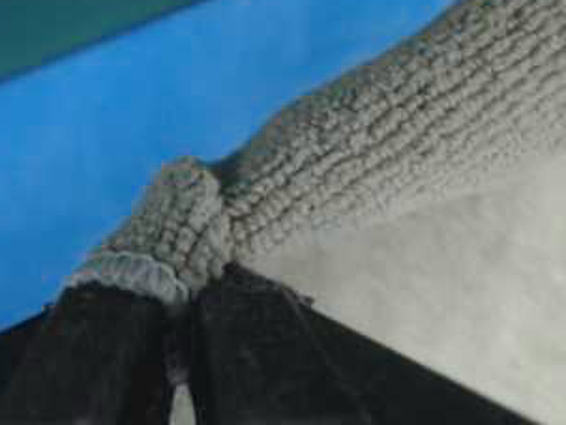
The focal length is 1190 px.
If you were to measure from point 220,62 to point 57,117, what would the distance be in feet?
0.22

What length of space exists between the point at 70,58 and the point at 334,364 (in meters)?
0.33

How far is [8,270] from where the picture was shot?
38.6 cm

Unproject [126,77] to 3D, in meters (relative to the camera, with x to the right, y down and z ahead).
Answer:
(-0.056, -0.049, 0.429)

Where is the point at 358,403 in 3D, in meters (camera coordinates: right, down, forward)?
(0.006, 0.016, 0.102)

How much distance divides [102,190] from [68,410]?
315 mm

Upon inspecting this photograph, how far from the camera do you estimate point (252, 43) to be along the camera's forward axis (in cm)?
45.4

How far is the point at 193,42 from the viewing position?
444 mm

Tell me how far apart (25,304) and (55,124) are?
67 mm

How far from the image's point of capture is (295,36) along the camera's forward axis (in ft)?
1.52

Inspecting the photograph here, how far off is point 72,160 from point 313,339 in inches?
11.85

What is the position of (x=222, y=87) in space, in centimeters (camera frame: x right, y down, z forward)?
(-2.2, -4.6, 44.2)

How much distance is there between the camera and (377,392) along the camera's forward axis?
0.343ft

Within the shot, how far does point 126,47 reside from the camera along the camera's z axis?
1.422 feet

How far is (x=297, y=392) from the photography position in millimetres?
105

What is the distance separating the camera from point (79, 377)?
10.7 centimetres

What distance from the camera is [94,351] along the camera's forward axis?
0.377 feet
